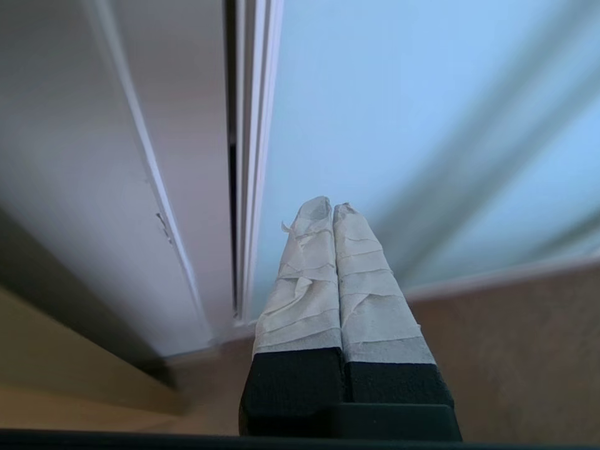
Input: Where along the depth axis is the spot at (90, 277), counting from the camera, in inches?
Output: Looks like 14.9 inches.
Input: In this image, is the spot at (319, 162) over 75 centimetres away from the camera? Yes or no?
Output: No.
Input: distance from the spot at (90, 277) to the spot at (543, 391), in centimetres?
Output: approx 95.8 centimetres
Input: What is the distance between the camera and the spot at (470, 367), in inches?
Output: The depth is 35.5 inches.
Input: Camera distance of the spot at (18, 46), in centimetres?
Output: Maybe 17.3 centimetres.
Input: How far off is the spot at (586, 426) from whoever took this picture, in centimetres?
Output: Approximately 88.0 centimetres.
